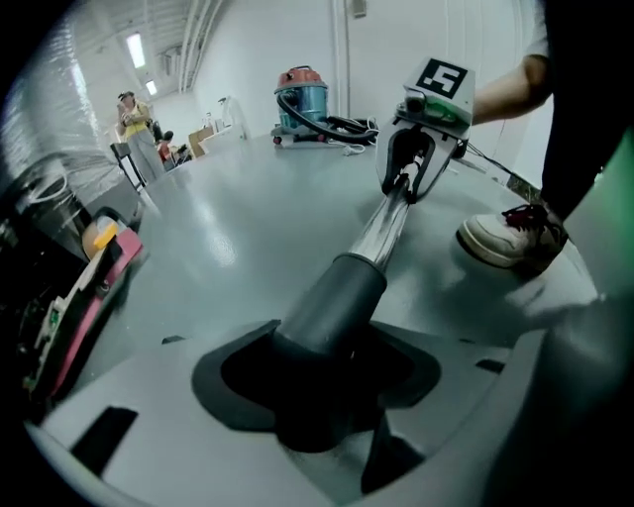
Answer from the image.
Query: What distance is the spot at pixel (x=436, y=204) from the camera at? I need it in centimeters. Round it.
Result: 28 cm
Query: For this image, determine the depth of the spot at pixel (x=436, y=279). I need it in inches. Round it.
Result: 6 in
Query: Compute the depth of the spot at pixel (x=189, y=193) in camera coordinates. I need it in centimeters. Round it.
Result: 44 cm
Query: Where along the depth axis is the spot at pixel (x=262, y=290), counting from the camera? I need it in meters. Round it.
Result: 0.17 m
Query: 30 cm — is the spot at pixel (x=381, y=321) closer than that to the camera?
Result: yes
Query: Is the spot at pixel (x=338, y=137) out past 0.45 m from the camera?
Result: yes
